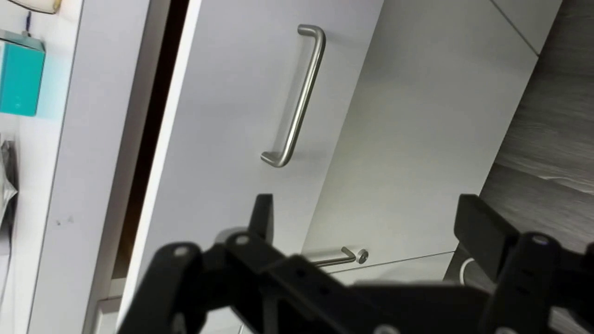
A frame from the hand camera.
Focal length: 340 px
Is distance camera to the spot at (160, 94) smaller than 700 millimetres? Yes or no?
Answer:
Yes
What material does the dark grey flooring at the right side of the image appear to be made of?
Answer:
It appears to be made of wood or a wood-effect laminate.
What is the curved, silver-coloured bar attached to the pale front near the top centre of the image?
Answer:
A drawer handle
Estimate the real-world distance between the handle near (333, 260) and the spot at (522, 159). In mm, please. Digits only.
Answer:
587
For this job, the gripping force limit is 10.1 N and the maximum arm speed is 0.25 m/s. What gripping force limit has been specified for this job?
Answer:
10.1 N
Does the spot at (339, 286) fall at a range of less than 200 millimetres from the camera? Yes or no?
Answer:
Yes
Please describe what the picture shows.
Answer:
The picture shows a tilted view of pale cabinet fronts with metal pulls, one of them slightly open, beside a white surface holding a few items and a dark grey floor, with black gripper parts in the foreground.
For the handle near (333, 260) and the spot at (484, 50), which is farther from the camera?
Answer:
spot at (484, 50)
